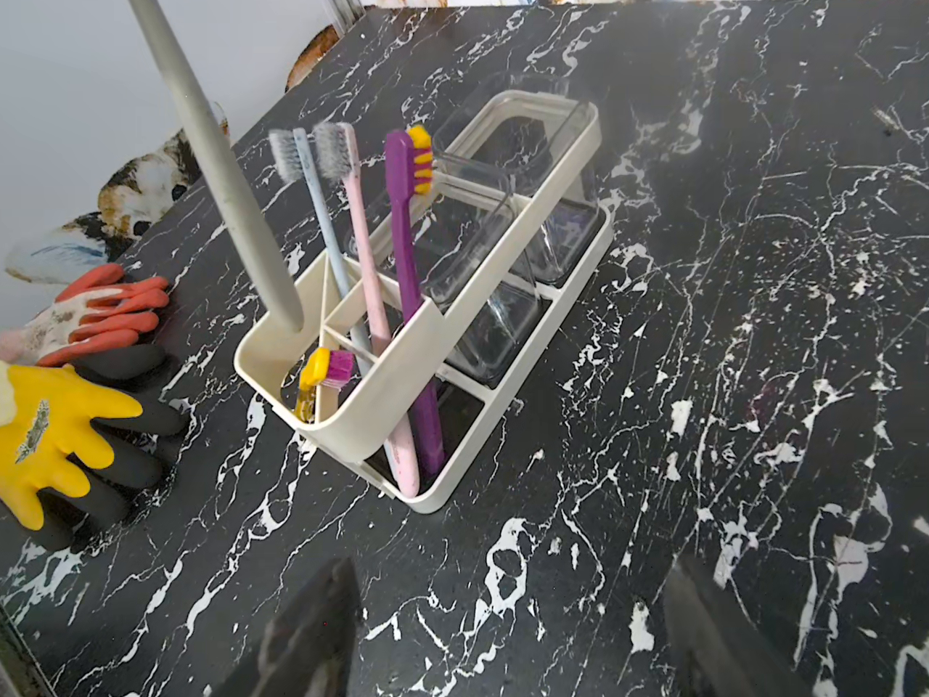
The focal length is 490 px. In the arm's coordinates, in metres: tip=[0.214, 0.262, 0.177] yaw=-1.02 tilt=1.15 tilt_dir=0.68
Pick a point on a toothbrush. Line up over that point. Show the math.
Toothbrush: pixel (408, 164)
Where the gripper would land: (615, 658)
Gap right in the picture: about -0.041 m
Gap up in the picture: about 0.133 m
Picture right, in the arm's axes = (cos(yaw), sin(yaw)) = (cos(-1.02), sin(-1.02)) = (0.523, -0.852)
Picture up, in the arm's axes = (-sin(yaw), cos(yaw)) = (0.852, 0.523)
Move = gap right * picture right + gap up * picture up = -0.041 * (0.523, -0.852) + 0.133 * (0.852, 0.523) = (0.092, 0.104) m
Goal = tip + move = (0.214, 0.262) + (0.092, 0.104) = (0.306, 0.366) m
Distance to move = sqrt(0.092^2 + 0.104^2) = 0.139 m
Lined up already (within 0.02 m)? 0.139 >= 0.02, so no
